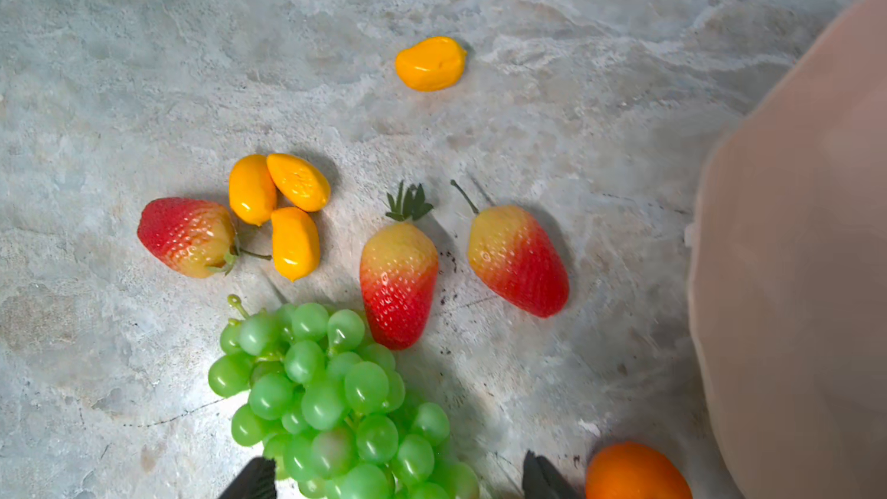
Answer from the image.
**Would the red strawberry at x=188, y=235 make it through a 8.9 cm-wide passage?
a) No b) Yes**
b

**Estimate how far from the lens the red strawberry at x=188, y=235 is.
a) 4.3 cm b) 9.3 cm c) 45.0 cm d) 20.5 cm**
d

